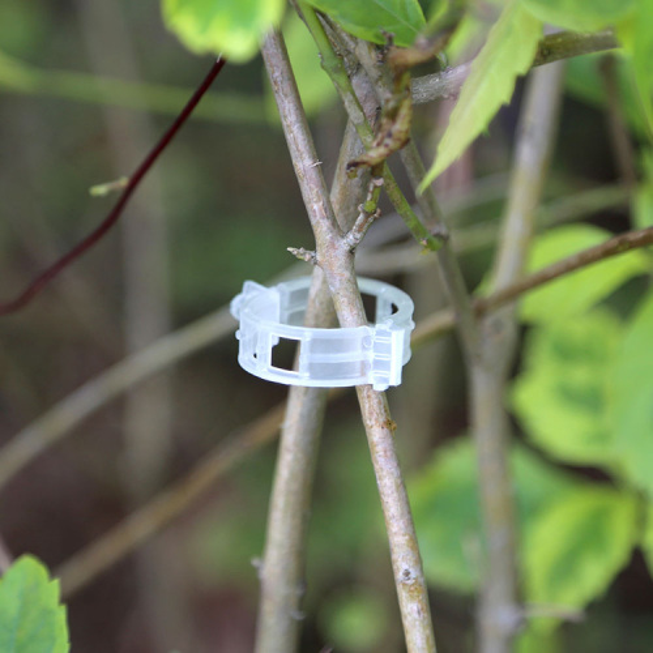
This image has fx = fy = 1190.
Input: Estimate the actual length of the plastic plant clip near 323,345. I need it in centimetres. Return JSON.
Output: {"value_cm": 2.3}
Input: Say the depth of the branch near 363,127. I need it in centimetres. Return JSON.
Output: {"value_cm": 14.8}
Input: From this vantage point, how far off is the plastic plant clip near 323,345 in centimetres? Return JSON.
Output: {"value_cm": 15.5}
